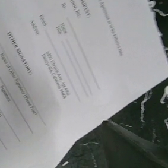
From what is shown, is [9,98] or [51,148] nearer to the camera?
[9,98]

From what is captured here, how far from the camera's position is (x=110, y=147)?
0.138 metres

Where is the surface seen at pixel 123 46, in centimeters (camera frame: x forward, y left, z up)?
(23.0, -3.6, 3.6)

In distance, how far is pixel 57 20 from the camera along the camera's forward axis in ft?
0.643

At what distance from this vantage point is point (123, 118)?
0.241 meters

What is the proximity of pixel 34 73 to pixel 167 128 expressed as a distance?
0.542 ft

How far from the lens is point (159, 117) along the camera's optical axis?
26.4 centimetres

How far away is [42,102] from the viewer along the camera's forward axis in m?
0.198

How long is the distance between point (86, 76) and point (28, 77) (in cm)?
5.5

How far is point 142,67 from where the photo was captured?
0.801 feet

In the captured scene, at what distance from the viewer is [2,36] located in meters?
0.176

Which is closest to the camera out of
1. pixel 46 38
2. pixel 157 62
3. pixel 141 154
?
pixel 141 154

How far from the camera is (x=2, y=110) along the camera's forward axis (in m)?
0.182

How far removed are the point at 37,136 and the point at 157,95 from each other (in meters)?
0.135

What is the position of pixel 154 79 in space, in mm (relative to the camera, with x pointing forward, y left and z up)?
(254, -71, 4)

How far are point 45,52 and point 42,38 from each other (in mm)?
11

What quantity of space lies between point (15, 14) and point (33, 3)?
0.017 meters

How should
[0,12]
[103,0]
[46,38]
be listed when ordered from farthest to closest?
1. [103,0]
2. [46,38]
3. [0,12]

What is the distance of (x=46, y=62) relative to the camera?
0.196m

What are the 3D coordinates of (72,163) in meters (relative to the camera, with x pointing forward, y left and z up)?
(0.220, 0.011, -0.076)

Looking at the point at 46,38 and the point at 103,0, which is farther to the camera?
the point at 103,0

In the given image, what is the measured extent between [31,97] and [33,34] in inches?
2.05

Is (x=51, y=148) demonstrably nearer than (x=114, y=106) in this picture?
Yes
